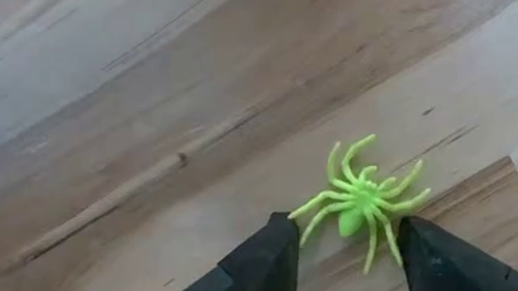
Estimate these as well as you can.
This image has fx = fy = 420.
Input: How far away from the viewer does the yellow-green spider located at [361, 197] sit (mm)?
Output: 98
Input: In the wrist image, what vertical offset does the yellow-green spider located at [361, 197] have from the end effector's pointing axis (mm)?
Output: up: 14
